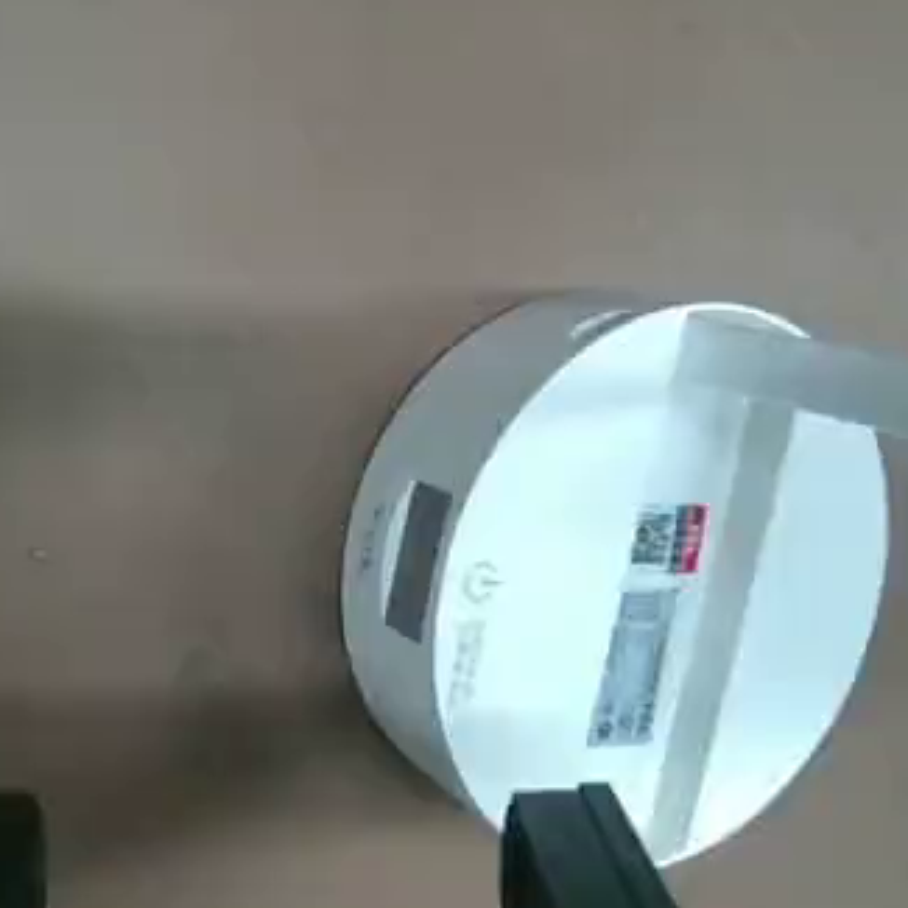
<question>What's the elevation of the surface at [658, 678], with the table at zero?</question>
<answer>26 mm</answer>
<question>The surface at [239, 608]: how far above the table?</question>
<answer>0 mm</answer>
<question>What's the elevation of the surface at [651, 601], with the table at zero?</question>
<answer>25 mm</answer>
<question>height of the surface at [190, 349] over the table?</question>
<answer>0 mm</answer>
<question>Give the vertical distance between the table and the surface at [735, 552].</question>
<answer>31 mm</answer>
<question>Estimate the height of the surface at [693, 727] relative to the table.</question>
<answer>32 mm</answer>
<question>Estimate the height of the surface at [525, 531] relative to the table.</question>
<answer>36 mm</answer>
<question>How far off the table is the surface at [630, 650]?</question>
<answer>26 mm</answer>
